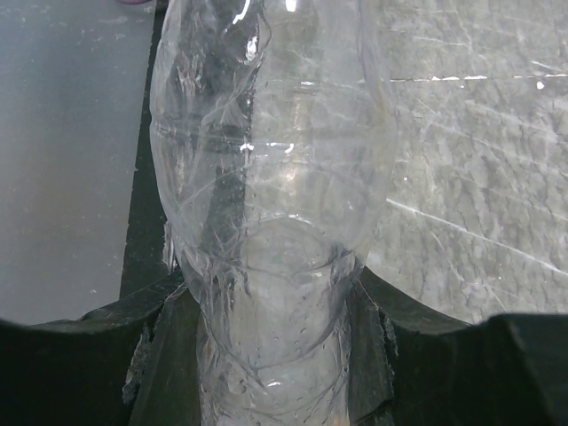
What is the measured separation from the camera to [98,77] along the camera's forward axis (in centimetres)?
38.3

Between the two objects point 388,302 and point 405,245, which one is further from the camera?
point 405,245

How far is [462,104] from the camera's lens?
0.30 m

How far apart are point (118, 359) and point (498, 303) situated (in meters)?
0.29

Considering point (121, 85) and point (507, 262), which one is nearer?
point (507, 262)

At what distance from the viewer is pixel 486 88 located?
301 mm

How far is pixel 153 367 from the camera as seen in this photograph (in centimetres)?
7.0

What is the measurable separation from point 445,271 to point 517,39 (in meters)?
0.21

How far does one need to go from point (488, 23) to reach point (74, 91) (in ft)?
1.40

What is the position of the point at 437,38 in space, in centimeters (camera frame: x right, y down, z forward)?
(13.4, -15.8, 31.6)

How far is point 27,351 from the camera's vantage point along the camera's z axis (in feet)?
0.14

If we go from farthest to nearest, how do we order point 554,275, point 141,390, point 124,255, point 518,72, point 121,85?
point 121,85
point 124,255
point 518,72
point 554,275
point 141,390

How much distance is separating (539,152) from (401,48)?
0.490ft

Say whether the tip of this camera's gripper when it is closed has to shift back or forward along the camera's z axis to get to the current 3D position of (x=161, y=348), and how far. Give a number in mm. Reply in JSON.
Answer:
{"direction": "back", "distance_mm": 75}

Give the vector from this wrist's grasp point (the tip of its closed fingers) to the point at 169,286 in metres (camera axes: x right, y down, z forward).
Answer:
(-0.030, 0.003, -0.047)

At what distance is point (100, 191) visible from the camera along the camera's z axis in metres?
0.36

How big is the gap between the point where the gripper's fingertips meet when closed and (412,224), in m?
0.18

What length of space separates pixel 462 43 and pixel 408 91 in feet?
0.21

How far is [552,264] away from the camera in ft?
0.89

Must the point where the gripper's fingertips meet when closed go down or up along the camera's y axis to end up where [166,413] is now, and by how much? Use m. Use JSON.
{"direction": "down", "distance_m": 0.028}

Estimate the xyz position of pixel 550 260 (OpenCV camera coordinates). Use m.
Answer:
(0.205, 0.039, 0.272)

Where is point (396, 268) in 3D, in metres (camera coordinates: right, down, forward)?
(0.089, 0.048, 0.294)

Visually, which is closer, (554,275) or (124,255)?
(554,275)

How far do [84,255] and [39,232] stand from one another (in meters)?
0.06

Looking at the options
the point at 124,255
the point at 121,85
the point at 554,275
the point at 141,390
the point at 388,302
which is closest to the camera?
the point at 141,390

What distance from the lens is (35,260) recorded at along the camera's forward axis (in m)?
0.36

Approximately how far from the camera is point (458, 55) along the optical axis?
12.20 inches
